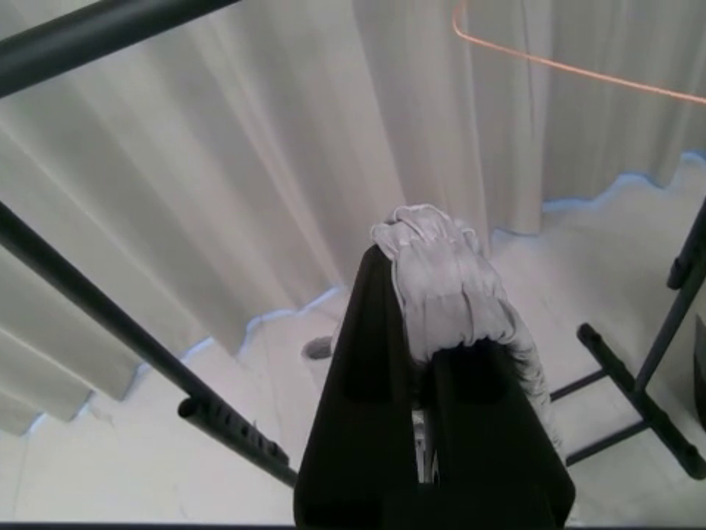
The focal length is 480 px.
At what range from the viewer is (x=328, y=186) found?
1.21 meters

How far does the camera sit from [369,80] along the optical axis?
1015mm

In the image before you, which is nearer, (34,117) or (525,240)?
(34,117)

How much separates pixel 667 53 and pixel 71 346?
1.76m

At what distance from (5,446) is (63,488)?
300 millimetres

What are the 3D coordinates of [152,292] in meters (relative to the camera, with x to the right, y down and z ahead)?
(-0.541, 0.074, 1.292)

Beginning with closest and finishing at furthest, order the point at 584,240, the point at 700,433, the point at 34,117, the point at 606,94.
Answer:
the point at 34,117
the point at 700,433
the point at 606,94
the point at 584,240

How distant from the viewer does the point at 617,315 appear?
49.53 inches

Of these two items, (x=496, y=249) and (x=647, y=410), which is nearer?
(x=647, y=410)

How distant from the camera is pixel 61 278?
0.39m

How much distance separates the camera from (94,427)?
57.51 inches

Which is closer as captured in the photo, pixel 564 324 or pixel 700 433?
pixel 700 433

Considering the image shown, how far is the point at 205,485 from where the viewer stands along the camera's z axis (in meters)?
1.27

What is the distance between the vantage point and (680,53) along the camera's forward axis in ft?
3.79

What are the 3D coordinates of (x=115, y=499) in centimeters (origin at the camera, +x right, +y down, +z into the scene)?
(-65.3, 64.6, 130.6)

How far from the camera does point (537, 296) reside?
135.5 centimetres

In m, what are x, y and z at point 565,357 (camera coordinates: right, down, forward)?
(0.555, 0.240, 1.226)

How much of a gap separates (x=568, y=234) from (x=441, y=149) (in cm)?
53.5

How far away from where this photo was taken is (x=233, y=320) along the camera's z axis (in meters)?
1.47

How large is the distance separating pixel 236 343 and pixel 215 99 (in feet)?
2.56

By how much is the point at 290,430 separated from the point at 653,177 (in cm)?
134.4

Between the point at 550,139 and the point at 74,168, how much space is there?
45.41 inches

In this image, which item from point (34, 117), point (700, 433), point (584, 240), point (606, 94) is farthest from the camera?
point (584, 240)
